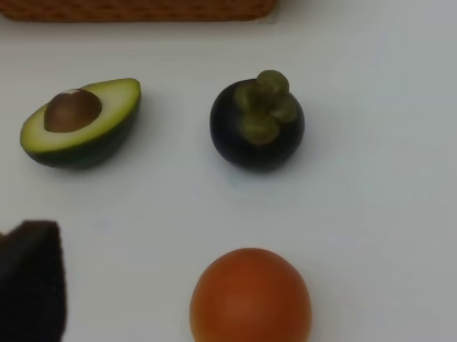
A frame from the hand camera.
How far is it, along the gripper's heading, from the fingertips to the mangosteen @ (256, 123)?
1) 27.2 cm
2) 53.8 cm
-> 1) 27.2 cm
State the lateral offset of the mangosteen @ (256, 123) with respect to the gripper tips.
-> Left by 0.7 cm
